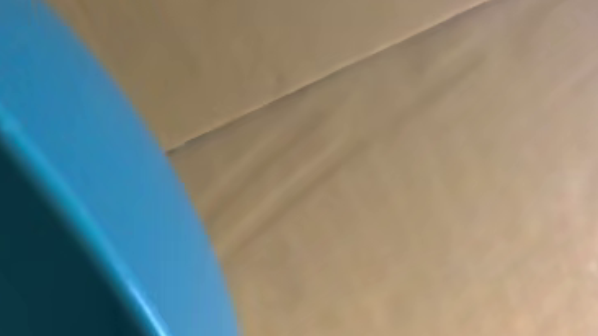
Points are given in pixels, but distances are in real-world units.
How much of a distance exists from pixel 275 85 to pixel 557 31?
0.548 ft

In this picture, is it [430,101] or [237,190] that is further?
[237,190]

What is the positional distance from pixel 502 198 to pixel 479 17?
121mm

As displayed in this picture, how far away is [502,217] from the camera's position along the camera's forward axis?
15.00 inches

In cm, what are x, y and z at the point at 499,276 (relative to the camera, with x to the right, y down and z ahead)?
(14.4, 8.0, 40.0)

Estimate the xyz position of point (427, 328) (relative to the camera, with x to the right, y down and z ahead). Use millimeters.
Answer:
(99, 126, 420)

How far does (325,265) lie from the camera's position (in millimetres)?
398

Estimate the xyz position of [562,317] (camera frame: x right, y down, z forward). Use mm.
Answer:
(196, 113, 414)

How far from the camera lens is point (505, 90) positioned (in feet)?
1.140

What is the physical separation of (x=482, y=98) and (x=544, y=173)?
2.71 inches

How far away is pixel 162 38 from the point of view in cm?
33.6

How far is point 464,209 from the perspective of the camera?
379 mm

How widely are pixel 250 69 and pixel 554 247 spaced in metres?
0.244

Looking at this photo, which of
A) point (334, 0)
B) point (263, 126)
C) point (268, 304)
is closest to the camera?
point (334, 0)

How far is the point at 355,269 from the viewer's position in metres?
0.400

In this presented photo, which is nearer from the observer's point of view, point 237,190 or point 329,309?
point 237,190

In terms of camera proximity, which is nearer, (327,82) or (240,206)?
(327,82)

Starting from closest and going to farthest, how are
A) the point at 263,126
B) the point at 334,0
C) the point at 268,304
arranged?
the point at 334,0 → the point at 263,126 → the point at 268,304

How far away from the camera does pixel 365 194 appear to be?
1.231 ft

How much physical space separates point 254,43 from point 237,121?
0.052 meters

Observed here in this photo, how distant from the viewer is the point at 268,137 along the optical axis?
0.360 m

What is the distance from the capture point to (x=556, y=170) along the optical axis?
36.7 cm

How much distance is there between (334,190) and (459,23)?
0.128 meters
